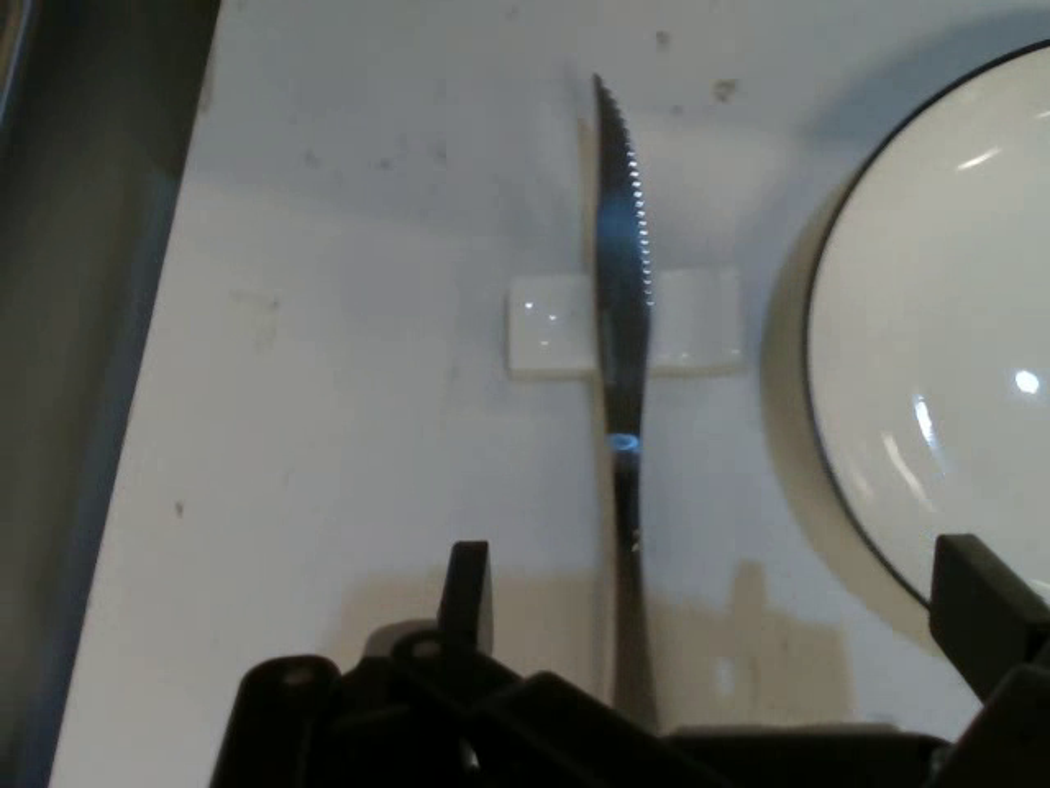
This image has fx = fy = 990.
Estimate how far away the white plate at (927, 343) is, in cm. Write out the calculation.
True size ≈ 13.9 cm
Edges: (928, 104), (928, 588)
Size in the image = 588 - 104 = 484 px
Distance from the camera = focal length × true size / size in the image = 990 × 13.9 / 484 = 28.4 cm
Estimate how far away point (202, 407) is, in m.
0.35
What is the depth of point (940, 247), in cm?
30.5
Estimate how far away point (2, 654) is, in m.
0.60
